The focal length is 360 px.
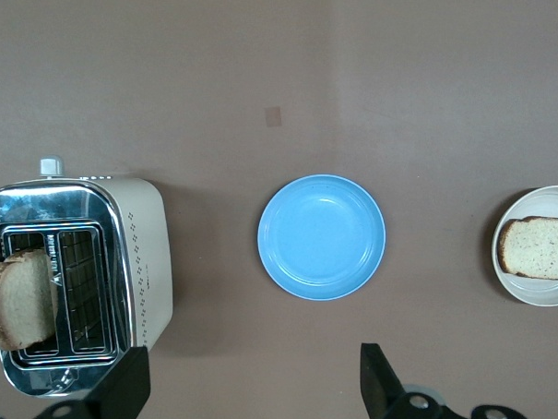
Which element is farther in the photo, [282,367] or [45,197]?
[282,367]

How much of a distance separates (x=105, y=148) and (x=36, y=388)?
0.335 meters

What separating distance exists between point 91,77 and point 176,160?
0.175 metres

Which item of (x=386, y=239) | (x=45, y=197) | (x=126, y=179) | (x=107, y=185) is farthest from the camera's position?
(x=386, y=239)

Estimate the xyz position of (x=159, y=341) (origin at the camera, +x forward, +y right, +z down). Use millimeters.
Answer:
(585, -199, 218)

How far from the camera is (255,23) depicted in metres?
0.540

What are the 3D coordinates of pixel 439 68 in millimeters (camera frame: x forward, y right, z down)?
(555, 249, -218)

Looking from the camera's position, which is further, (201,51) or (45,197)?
(201,51)

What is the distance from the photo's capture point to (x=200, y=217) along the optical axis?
567 millimetres

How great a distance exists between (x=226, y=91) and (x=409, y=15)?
0.301m

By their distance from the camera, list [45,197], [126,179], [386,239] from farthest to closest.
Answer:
[386,239], [126,179], [45,197]

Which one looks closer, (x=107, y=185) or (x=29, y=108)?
(x=107, y=185)

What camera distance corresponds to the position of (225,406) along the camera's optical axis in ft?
1.971

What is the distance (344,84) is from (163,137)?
0.290m

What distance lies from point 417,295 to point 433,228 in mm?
116

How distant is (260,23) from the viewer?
0.541 metres

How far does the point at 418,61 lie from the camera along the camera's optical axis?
553 mm

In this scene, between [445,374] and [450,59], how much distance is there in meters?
0.520

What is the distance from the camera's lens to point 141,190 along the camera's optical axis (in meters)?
0.485

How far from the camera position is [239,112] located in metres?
0.553

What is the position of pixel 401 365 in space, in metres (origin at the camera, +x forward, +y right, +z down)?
(0.602, 0.210, 0.266)

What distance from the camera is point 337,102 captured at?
55.6 centimetres

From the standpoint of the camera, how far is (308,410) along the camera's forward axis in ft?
1.988
